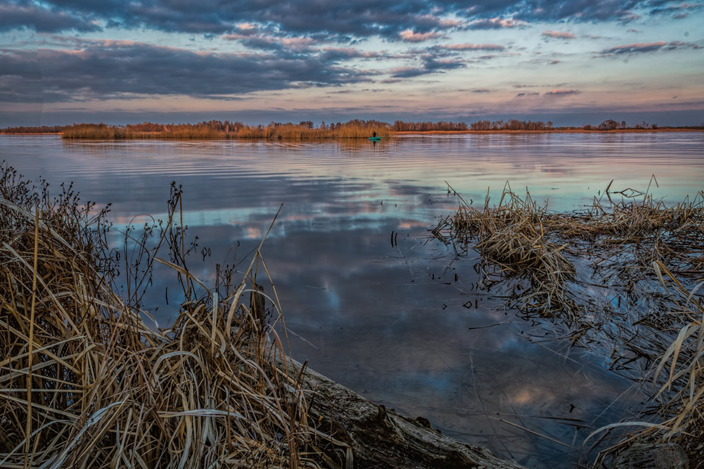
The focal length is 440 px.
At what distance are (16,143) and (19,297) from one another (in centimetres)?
4671

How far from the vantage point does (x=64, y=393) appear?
8.12 feet

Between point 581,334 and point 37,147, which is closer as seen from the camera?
point 581,334

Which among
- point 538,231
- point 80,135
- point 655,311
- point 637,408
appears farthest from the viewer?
point 80,135

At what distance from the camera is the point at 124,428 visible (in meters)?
2.12

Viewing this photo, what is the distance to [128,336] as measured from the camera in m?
2.50

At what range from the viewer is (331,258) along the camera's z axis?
6809 mm

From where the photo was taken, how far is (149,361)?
7.39 feet

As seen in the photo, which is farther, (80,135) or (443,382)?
(80,135)

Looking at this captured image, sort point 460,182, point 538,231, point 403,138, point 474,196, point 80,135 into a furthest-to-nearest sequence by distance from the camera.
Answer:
point 403,138 > point 80,135 > point 460,182 > point 474,196 > point 538,231

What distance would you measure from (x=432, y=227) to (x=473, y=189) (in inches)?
210

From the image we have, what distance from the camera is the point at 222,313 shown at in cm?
264

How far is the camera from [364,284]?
571 cm

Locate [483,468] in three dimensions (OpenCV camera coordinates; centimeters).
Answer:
(67, 120, 224)

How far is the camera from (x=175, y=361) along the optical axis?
98.5 inches

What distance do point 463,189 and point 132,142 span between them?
1629 inches

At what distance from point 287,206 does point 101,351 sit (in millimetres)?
8426

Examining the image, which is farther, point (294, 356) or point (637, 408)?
point (294, 356)

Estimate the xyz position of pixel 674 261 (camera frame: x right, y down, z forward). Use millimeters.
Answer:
(4638, 383, 6305)

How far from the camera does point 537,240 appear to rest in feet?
20.4

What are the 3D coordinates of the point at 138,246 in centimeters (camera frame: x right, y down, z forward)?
(-344, 19, 708)

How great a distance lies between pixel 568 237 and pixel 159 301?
6.65 meters

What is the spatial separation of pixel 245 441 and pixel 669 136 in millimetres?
77956
